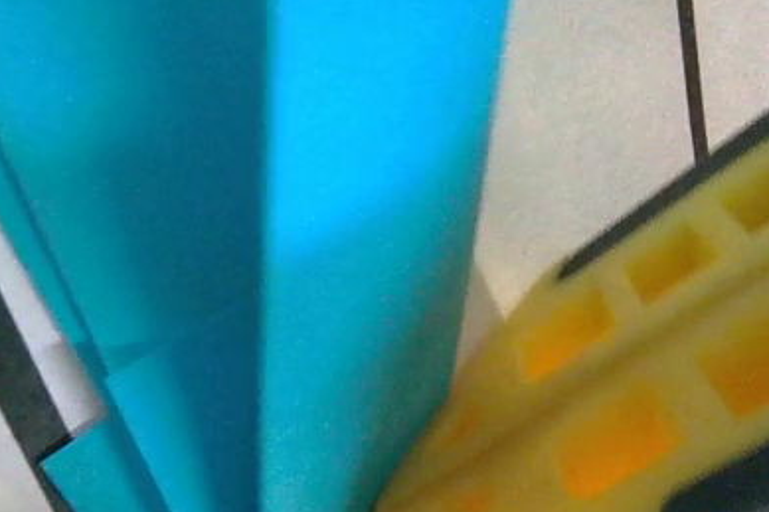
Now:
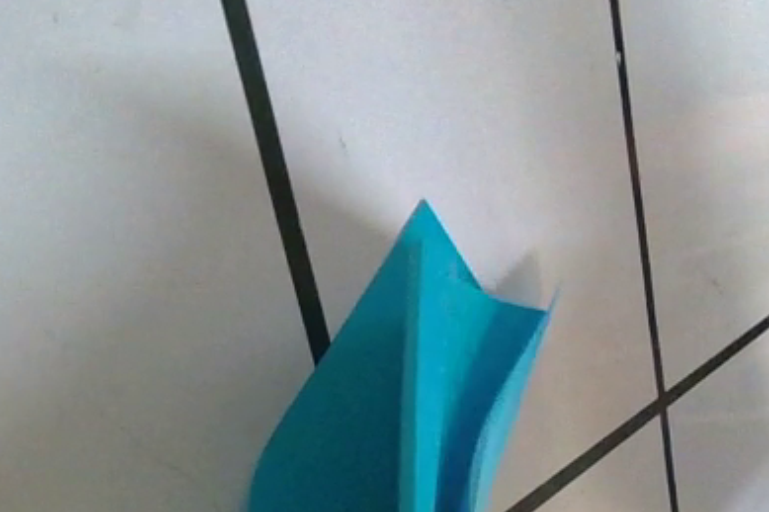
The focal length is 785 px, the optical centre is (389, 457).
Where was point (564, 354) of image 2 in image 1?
out of view
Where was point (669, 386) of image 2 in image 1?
out of view
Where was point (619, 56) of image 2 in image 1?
out of view
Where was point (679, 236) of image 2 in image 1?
out of view
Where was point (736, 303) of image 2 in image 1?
out of view
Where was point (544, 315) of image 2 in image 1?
out of view
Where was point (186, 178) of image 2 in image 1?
out of view
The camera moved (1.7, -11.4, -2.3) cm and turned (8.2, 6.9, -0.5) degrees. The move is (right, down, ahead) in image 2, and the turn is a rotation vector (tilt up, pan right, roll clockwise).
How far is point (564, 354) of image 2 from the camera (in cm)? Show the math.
Same point in image 1: out of view, so can't triangulate
Depth ≈ 15.8 cm
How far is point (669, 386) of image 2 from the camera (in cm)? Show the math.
Same point in image 1: out of view, so can't triangulate
Depth ≈ 19.4 cm
